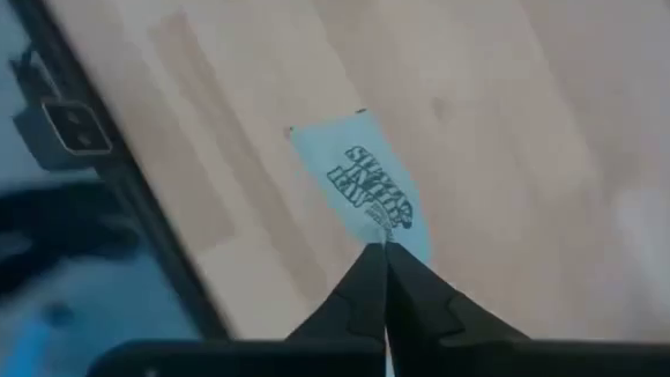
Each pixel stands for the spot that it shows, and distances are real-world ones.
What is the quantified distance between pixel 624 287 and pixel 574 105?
15.2 centimetres

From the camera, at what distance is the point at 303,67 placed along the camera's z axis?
11.33 inches

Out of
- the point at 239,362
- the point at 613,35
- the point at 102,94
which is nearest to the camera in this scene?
the point at 239,362

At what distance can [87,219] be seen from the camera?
31.0cm

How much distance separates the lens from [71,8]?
296 millimetres

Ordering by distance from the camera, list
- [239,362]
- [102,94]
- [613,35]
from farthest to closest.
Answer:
[102,94], [613,35], [239,362]

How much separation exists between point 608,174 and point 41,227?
0.459 meters

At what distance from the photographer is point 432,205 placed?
29.3 cm

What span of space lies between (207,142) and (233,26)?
91mm

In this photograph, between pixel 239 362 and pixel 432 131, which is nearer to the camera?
pixel 239 362

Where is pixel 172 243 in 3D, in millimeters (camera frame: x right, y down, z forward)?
(-133, 45, 309)

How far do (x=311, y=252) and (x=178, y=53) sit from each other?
18.6cm

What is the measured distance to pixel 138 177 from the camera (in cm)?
30.4

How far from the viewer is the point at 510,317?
11.75 inches

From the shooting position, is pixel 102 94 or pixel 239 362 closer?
pixel 239 362

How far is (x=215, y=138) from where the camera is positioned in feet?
0.978

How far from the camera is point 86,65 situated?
29.9 cm

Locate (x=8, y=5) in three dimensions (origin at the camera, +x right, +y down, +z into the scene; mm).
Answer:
(-252, -141, 298)

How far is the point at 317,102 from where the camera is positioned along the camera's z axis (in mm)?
290

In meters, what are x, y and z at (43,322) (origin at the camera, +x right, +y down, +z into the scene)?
(-0.253, 0.116, 0.327)

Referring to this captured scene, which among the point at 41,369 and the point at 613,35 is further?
the point at 41,369

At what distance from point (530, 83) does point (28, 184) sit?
1.336ft

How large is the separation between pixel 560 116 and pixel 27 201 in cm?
43.2
